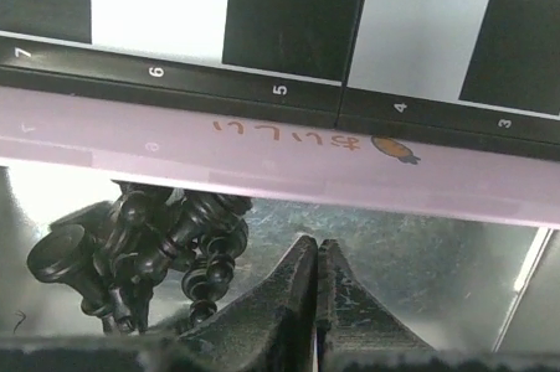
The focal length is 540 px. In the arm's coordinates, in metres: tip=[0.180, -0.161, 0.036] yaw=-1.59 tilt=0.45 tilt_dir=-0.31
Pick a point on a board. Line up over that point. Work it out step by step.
Board: pixel (507, 17)
Where the gripper would land: (309, 196)
Offset right in the picture ≈ 0.051 m
Offset up in the picture ≈ 0.058 m
Picture right, in the arm's axes = (cos(yaw), sin(yaw)) = (cos(-1.59), sin(-1.59)) = (-0.019, -1.000)
Picture up, in the arm's axes = (-sin(yaw), cos(yaw)) = (1.000, -0.019)
Move = offset right × picture right + offset up × picture up = 0.051 × (-0.019, -1.000) + 0.058 × (1.000, -0.019) = (0.057, -0.052) m
Target = tip + move = (0.180, -0.161) + (0.057, -0.052) = (0.237, -0.213) m
Length of the move = √(0.057² + (-0.052)²) = 0.077 m
Lined up to begin with (within 0.02 m)? 0.077 ≥ 0.02, so no
